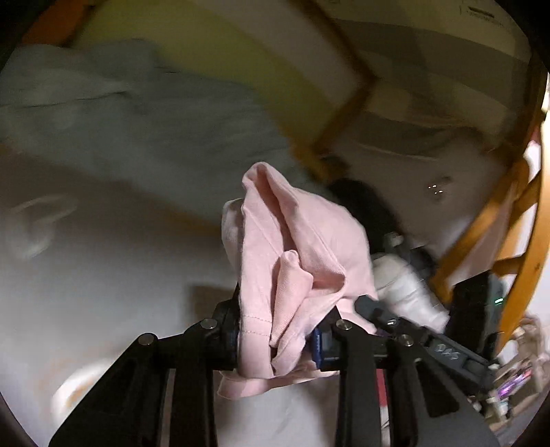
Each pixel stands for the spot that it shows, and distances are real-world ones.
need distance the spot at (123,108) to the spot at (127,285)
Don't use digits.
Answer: thirty-nine centimetres
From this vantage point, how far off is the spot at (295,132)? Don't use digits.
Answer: one hundred twelve centimetres
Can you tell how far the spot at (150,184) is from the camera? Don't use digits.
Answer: thirty-six centimetres
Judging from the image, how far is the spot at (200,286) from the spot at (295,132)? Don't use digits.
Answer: one hundred seven centimetres
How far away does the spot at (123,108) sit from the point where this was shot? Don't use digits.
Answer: thirty-three centimetres
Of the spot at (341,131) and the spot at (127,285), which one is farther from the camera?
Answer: the spot at (341,131)
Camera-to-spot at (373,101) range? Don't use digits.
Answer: ninety-five centimetres
